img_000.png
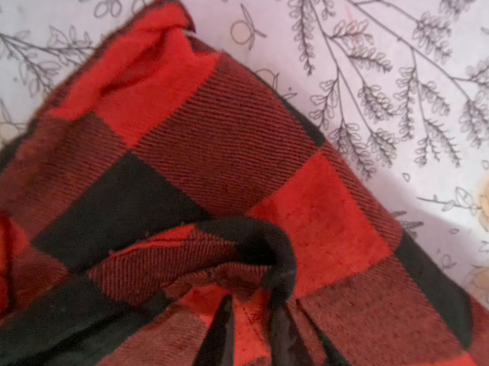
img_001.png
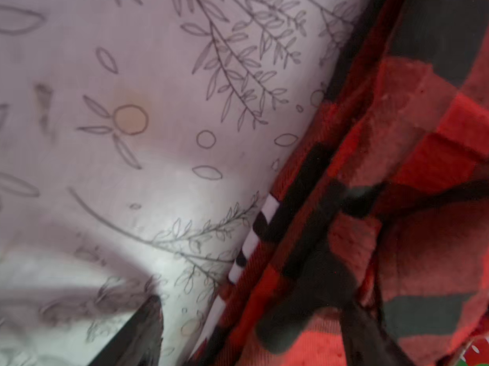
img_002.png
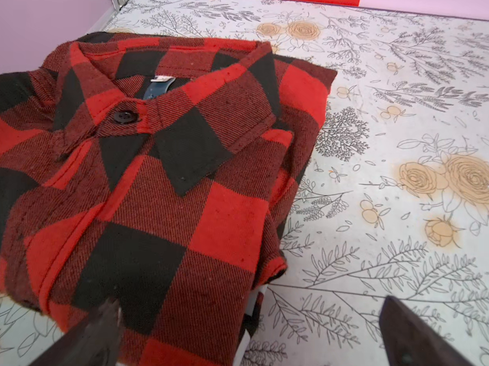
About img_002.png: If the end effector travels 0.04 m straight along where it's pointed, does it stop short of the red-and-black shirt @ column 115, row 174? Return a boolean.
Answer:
true
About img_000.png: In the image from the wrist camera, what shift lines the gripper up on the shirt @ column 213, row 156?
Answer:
0.012 m left, then 0.053 m up
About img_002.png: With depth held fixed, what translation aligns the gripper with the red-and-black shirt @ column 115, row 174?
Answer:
0.073 m left, then 0.017 m up
